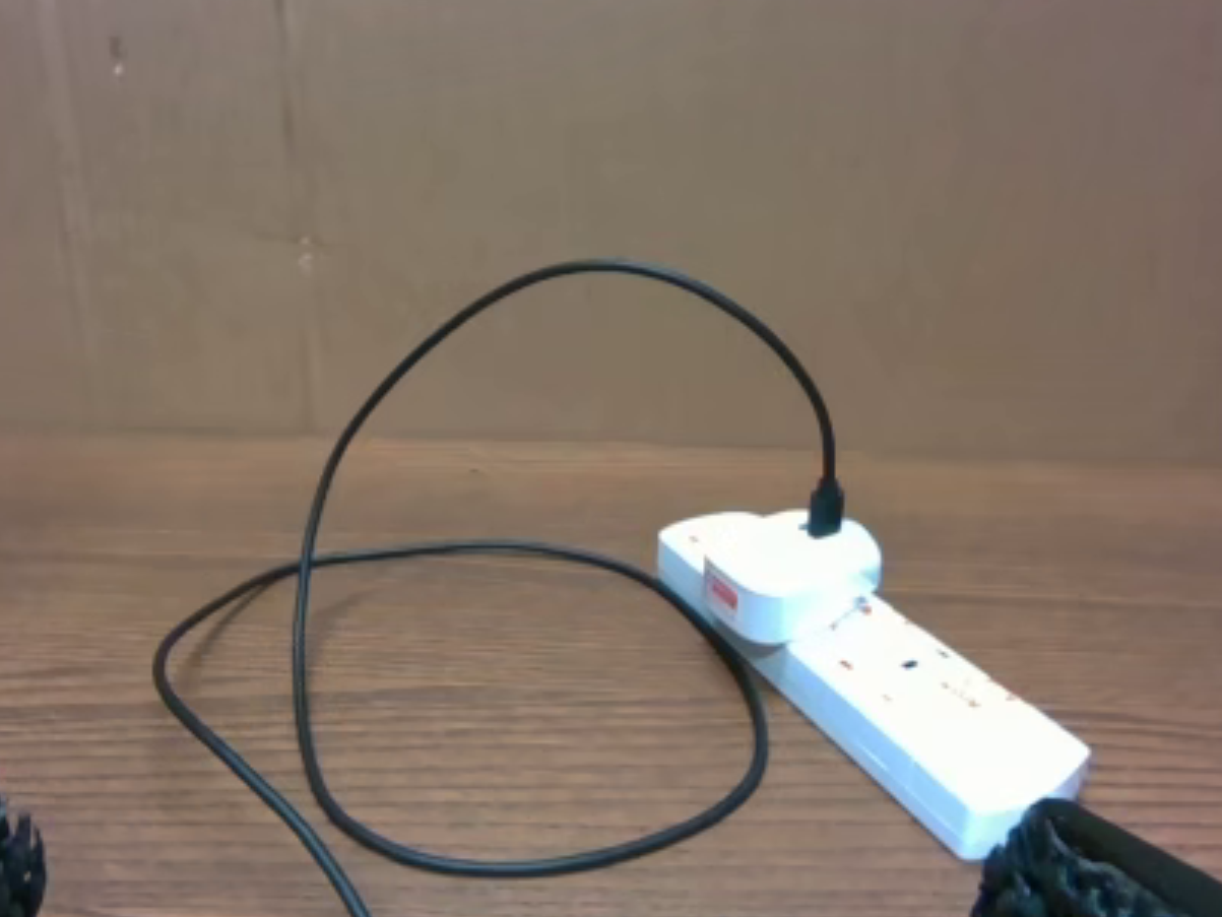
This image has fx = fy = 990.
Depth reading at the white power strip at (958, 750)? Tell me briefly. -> About 0.339 m.
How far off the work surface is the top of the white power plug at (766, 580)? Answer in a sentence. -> Its top is 0.058 m up.
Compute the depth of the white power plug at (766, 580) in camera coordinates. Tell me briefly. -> Around 0.392 m.
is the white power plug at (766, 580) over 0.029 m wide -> yes
